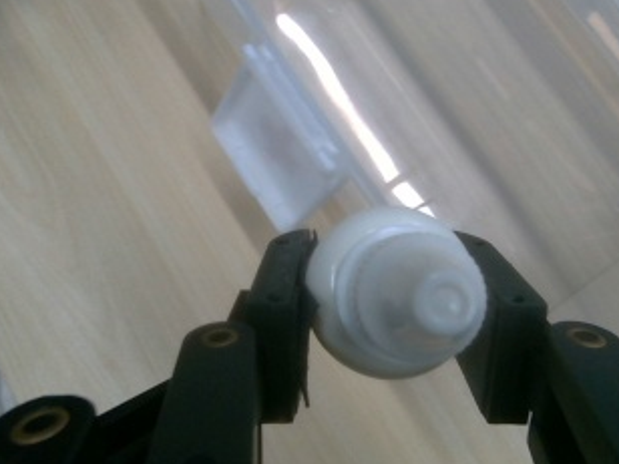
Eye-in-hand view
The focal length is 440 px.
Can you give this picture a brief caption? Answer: White rounded object in a black gripper
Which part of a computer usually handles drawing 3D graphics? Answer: The graphics card (GPU)
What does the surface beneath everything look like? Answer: It is a pale surface with a light wood grain.
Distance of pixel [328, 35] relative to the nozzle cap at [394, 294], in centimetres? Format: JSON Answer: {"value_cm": 25.0}
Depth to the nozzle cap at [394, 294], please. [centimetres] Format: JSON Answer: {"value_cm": 7.0}
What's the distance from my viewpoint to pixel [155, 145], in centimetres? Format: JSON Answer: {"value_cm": 27.2}
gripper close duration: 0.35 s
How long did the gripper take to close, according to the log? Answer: 0.35 s
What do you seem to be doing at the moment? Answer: Gripping and moving a small item
